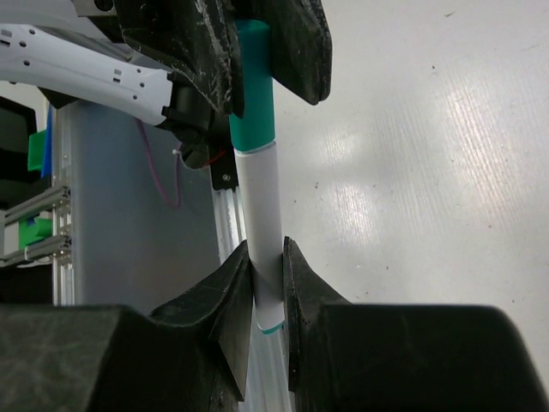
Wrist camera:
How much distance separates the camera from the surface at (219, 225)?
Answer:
It's 22 inches away.
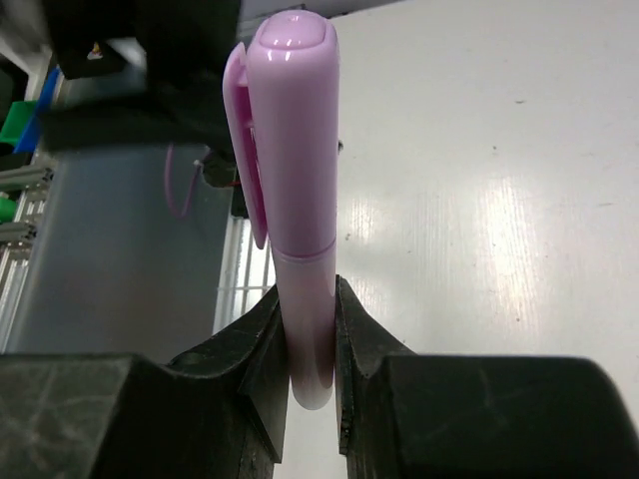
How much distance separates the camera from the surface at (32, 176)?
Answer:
It's 30 inches away.
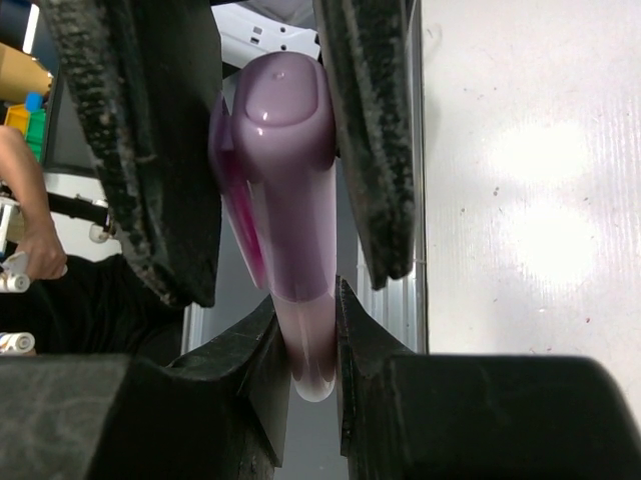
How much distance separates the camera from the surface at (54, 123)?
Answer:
It's 49 inches away.
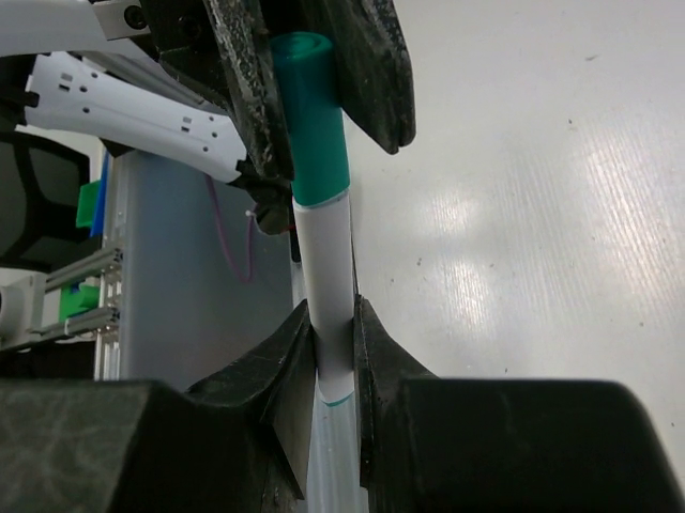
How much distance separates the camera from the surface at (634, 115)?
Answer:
It's 16 inches away.
